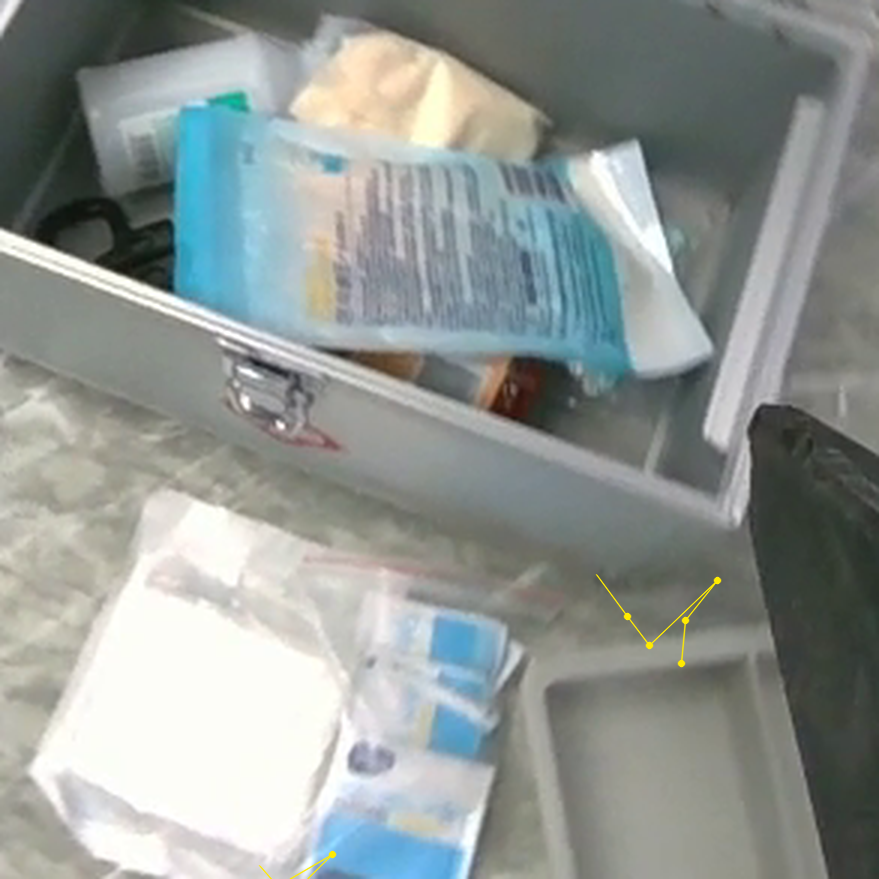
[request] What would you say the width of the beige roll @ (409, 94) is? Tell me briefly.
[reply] It's about 35mm across.
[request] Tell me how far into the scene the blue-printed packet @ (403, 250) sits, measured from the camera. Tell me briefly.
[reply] Approximately 424mm.
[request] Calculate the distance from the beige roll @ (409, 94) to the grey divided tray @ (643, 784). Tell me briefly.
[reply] Looks like 240mm.
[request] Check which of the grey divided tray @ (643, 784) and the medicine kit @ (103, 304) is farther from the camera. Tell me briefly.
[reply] The grey divided tray.
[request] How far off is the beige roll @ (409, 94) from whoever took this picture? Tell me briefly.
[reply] Looks like 454mm.
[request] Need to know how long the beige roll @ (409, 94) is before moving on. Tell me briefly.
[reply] My estimate is 86mm.
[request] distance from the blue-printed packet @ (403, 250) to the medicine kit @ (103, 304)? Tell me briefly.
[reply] I get 108mm.
